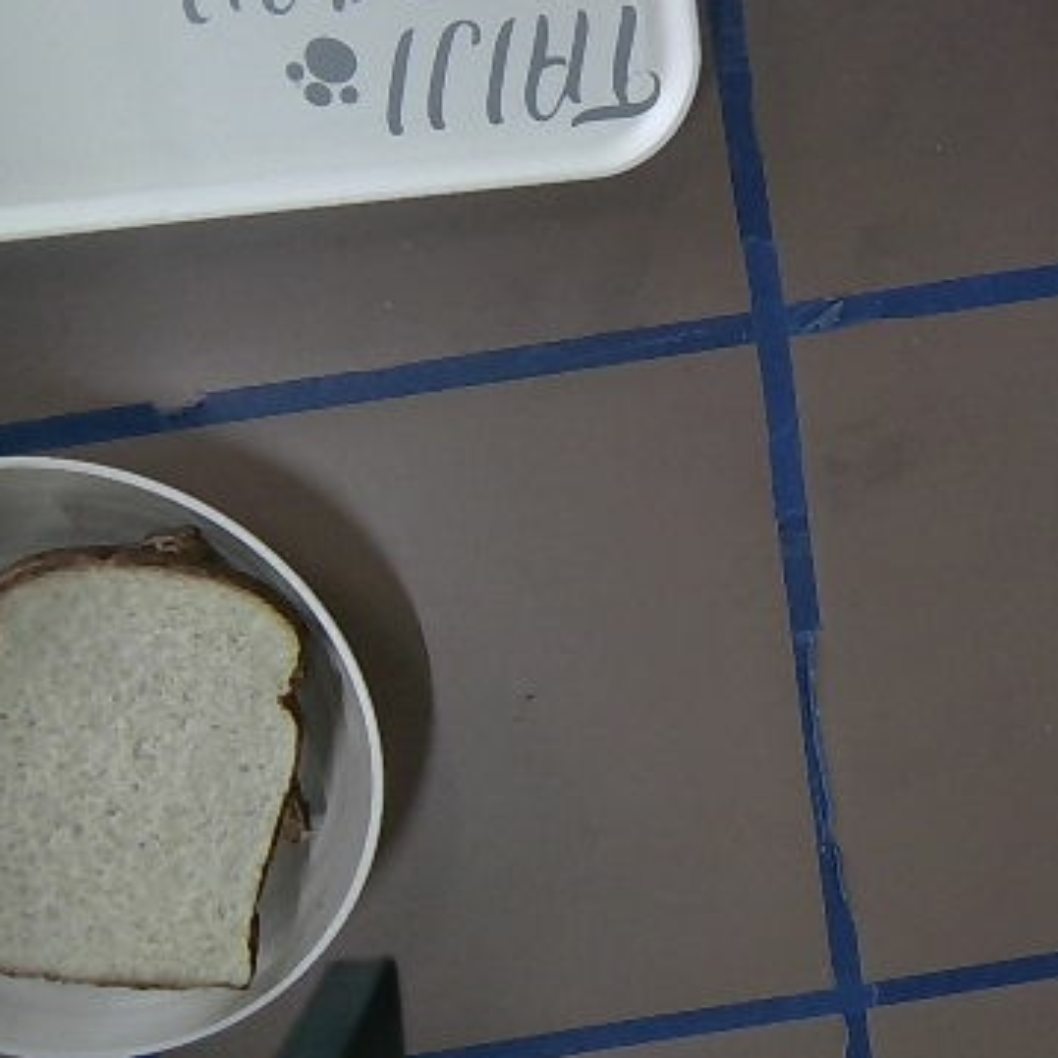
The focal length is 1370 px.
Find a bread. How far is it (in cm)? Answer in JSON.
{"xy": [101, 785], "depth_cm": 41.7}
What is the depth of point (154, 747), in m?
0.417
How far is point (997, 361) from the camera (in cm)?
43.1
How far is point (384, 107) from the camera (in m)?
0.402
